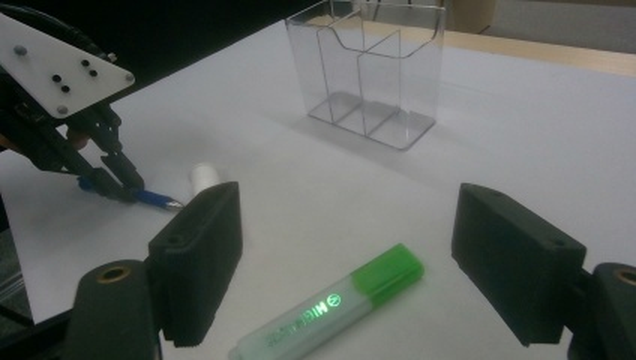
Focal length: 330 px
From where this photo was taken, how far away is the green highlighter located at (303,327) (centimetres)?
17.7 centimetres
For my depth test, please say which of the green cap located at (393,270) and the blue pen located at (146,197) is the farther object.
The blue pen
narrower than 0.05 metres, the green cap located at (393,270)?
Yes
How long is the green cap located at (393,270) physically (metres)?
0.040 metres
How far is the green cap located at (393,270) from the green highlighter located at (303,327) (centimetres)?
6.1 centimetres
